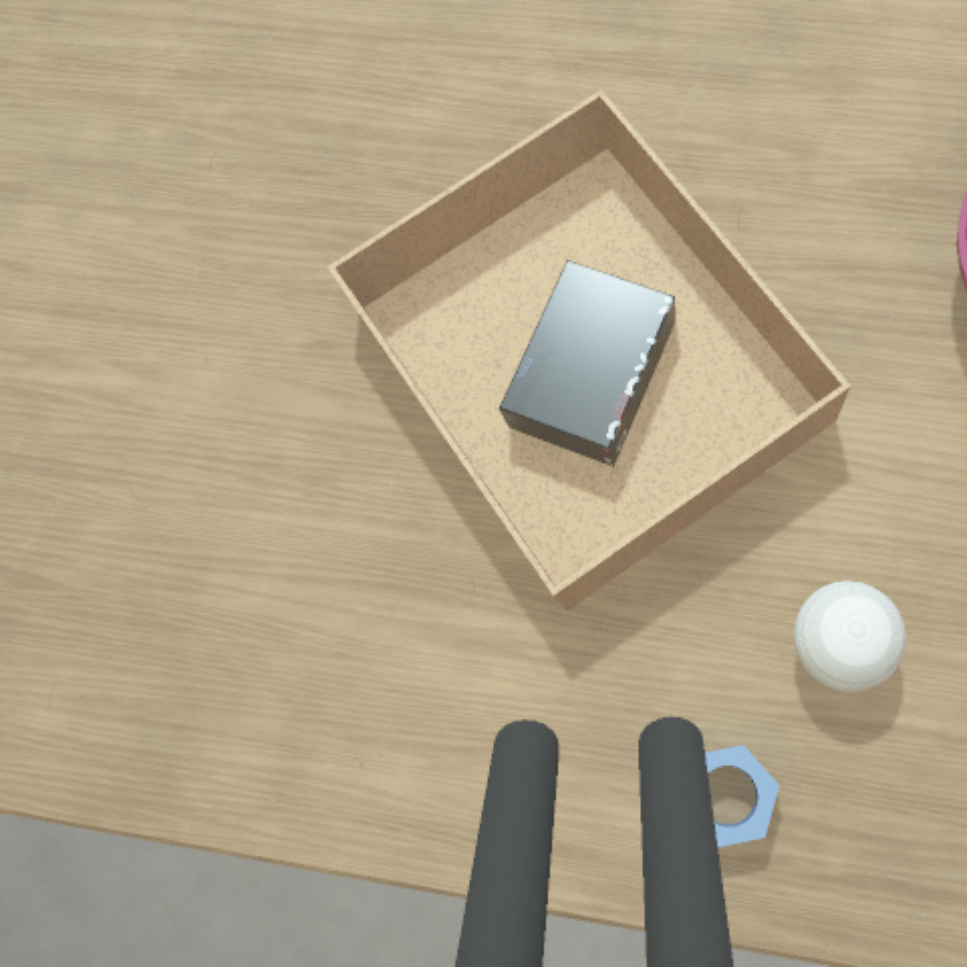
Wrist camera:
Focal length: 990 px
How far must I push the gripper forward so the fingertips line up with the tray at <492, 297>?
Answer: 0.314 m
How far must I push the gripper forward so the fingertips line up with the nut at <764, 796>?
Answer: 0.169 m
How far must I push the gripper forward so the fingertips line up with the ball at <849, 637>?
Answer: 0.183 m
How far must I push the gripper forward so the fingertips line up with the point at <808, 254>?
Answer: 0.318 m
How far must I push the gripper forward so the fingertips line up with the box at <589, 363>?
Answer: 0.266 m
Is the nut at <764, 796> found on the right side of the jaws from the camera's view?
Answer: Yes
